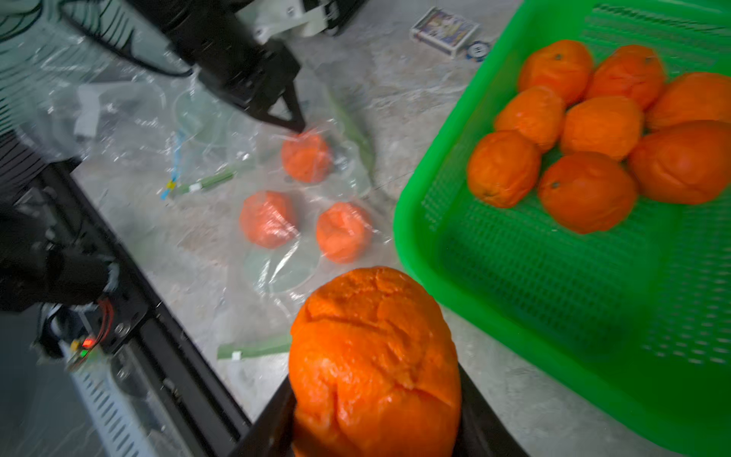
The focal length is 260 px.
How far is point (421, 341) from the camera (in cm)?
7.0
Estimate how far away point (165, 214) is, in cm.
38.5
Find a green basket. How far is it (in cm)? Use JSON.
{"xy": [610, 307], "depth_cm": 25.6}
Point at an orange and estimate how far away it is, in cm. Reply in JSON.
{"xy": [374, 372], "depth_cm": 6.3}
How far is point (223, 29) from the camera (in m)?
0.214
